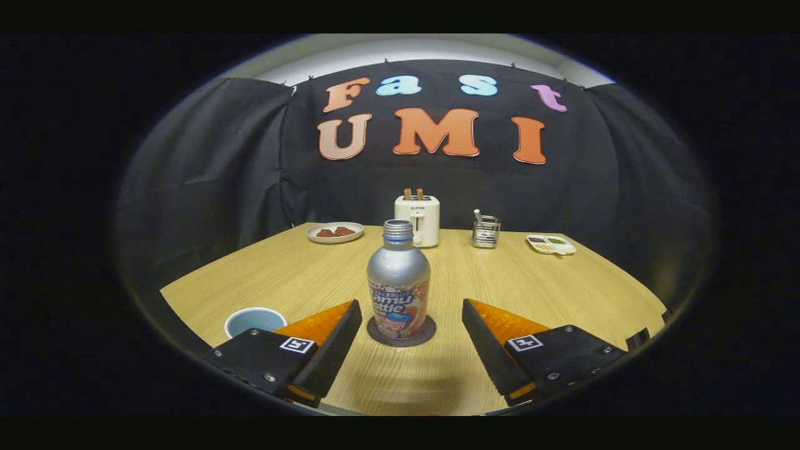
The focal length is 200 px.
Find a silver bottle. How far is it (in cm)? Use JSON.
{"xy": [398, 289], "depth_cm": 19.3}
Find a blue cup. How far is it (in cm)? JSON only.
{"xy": [254, 321], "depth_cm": 16.1}
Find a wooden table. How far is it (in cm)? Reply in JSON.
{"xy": [550, 287], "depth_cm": 33.7}
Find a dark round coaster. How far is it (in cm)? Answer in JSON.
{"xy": [402, 341], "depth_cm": 23.8}
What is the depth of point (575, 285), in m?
0.325
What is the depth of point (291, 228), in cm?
82.4
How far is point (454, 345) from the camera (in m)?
0.228
